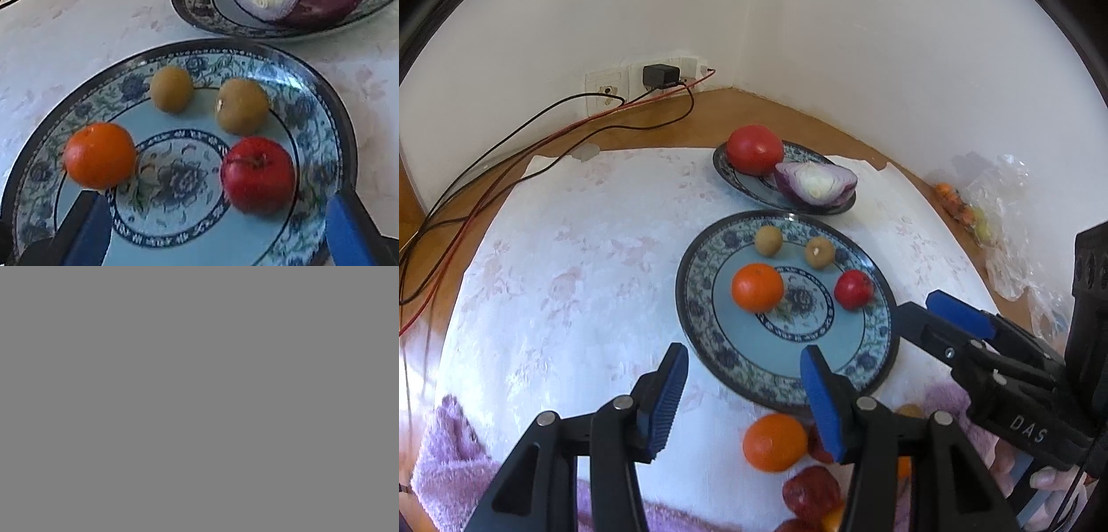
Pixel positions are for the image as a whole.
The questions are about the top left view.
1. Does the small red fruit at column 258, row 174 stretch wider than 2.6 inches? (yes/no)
no
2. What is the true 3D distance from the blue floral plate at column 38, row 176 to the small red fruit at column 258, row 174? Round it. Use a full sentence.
The direct distance between the blue floral plate at column 38, row 176 and the small red fruit at column 258, row 174 works out to 5 inches.
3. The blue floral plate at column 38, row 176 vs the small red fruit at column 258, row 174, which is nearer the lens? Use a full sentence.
Comparing the blue floral plate at column 38, row 176 with the small red fruit at column 258, row 174, the nearer to the camera is the small red fruit.
